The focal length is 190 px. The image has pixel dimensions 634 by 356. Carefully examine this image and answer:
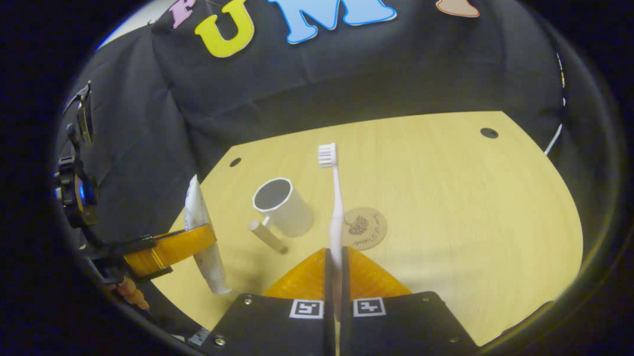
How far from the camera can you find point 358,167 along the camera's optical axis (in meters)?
0.429

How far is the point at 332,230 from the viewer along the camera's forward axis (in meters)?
0.143

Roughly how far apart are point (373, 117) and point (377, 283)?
23.79 inches

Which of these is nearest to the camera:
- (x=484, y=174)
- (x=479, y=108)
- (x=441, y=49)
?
(x=484, y=174)

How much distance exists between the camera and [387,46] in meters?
0.378

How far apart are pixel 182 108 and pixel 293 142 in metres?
0.792

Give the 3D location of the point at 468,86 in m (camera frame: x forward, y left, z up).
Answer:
(0.362, -0.443, 0.313)

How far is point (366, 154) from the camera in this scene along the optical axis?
0.458m

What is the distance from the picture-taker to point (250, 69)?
1.948 feet

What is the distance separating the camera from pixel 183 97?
75.7 centimetres

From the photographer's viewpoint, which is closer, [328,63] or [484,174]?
[484,174]

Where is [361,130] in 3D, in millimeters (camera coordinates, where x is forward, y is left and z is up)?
(564, -137, 171)

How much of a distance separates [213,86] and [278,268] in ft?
2.843

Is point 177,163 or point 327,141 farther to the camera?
point 177,163

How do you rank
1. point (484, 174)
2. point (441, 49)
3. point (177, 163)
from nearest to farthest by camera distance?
point (484, 174) < point (441, 49) < point (177, 163)

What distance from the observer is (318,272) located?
0.351 ft

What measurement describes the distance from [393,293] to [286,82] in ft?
2.348

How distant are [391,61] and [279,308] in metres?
0.608

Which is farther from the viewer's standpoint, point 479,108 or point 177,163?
point 177,163

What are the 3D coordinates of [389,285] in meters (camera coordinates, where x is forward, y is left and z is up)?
(0.085, -0.039, -0.069)

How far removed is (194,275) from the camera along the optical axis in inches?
12.49

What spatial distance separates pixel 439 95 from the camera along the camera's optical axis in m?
0.435

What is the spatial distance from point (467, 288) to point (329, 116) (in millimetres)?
676
